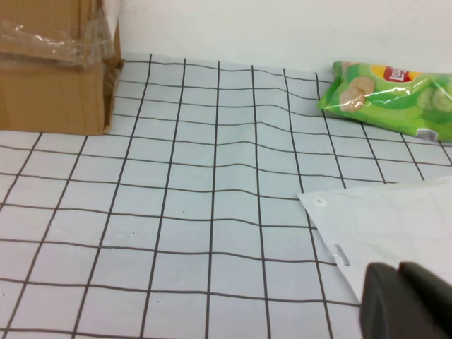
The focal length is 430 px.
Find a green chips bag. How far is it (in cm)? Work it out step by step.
Location: (392, 96)
Opposite edges: (384, 128), (393, 67)
Size in pixels = √((393 - 384)² + (128 - 67)²) = 62 px
Real size ≈ 7.3 cm
Distance = focal length · real size / size in pixels = 430 · 7.3 / 62 = 50.6 cm
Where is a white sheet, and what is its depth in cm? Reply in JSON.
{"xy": [395, 227], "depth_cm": 40.7}
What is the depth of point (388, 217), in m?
0.415
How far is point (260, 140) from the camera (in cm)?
46.8
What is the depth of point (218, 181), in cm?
41.2
